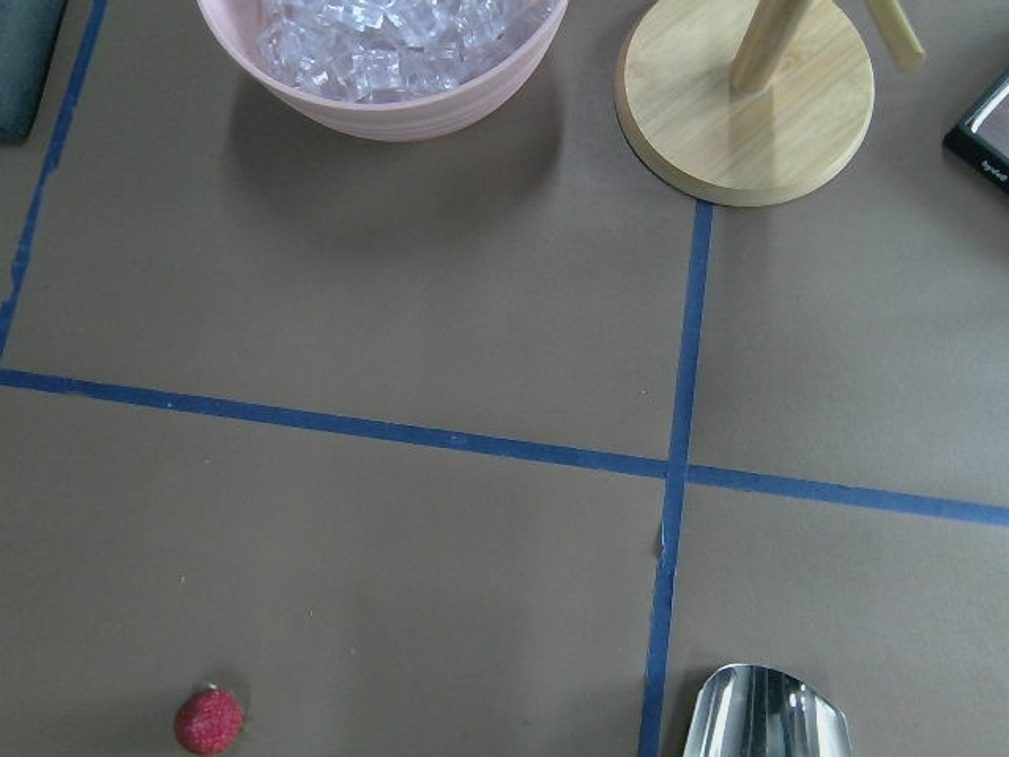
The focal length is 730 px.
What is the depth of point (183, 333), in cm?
42.7
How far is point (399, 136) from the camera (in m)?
0.39
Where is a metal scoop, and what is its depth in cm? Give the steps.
Pixel: (754, 710)
Opposite edges: (696, 710), (839, 710)
Size in the image = 839 - 696 = 143 px
Physical size ≈ 7.2 cm
Distance = focal length * physical size / size in the image = 730 * 7.2 / 143 = 36.8 cm
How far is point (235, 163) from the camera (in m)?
0.45
